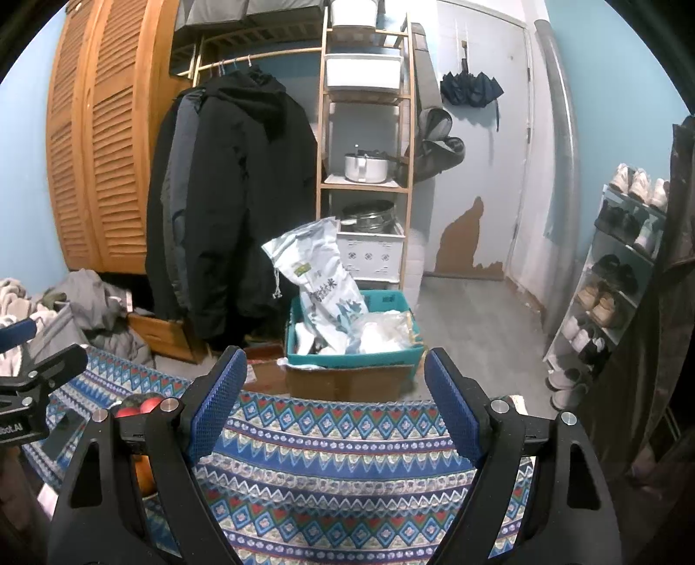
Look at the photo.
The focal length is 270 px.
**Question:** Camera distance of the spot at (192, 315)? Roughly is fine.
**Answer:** The spot at (192, 315) sits about 70cm away.

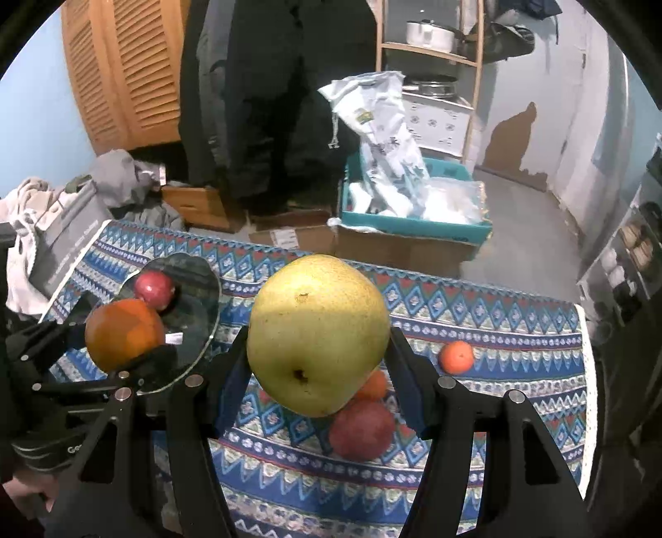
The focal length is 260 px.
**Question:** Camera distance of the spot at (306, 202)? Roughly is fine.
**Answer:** The spot at (306, 202) sits about 90cm away.

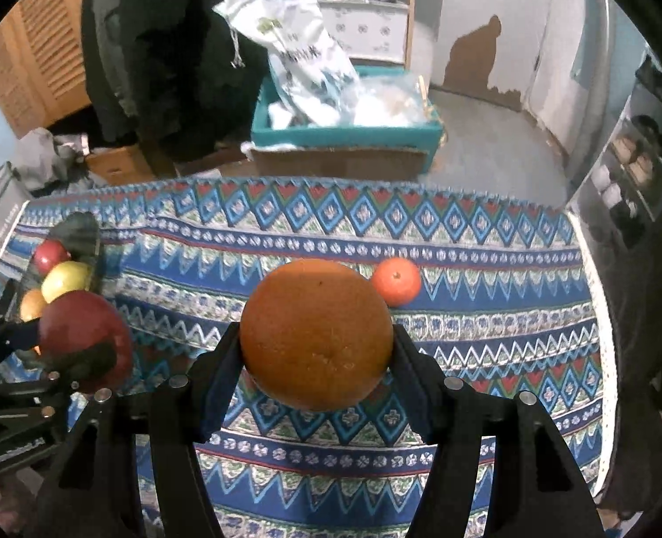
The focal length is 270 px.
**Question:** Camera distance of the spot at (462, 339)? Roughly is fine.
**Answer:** The spot at (462, 339) sits about 25cm away.

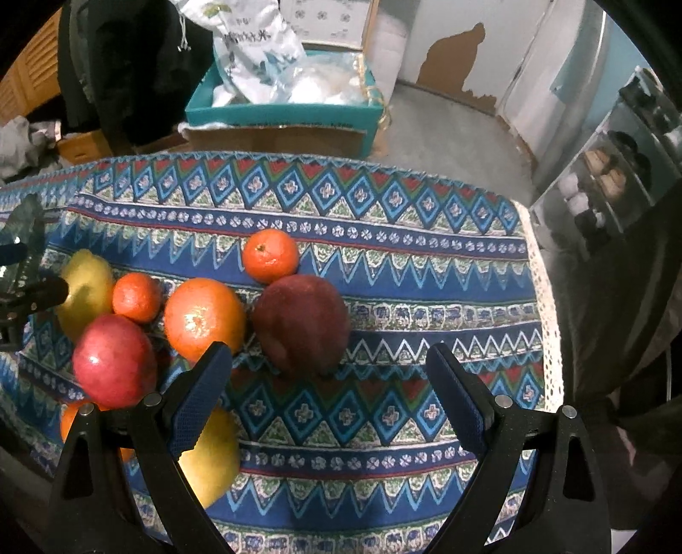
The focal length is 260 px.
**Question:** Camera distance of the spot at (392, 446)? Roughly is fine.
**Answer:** The spot at (392, 446) sits about 18cm away.

